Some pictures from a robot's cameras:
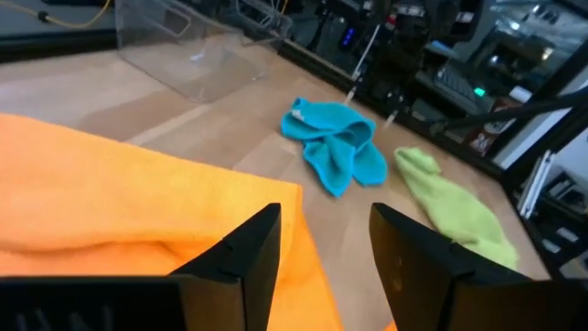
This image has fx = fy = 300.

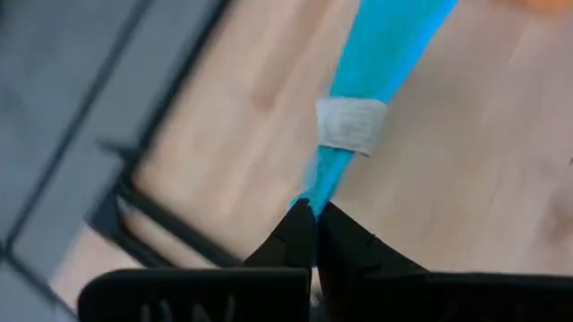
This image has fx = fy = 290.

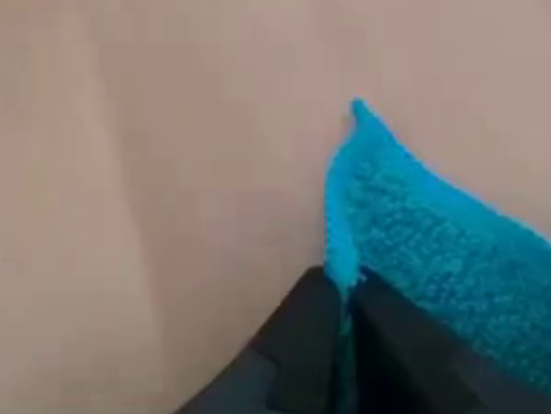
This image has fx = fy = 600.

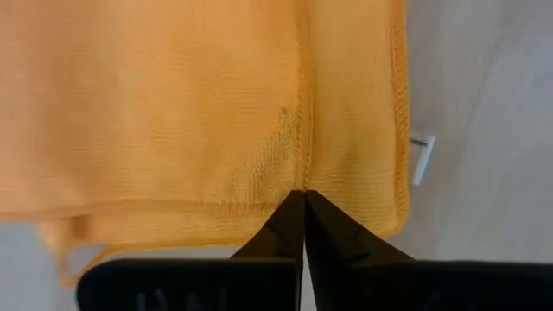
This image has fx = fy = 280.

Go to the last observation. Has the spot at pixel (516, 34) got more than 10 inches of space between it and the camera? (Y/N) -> N
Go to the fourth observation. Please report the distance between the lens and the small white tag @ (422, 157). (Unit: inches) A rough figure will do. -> 5 inches
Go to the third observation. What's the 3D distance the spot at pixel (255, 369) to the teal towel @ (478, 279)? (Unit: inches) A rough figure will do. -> 2 inches
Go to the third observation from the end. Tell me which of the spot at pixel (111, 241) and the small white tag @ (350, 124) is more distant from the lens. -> the spot at pixel (111, 241)
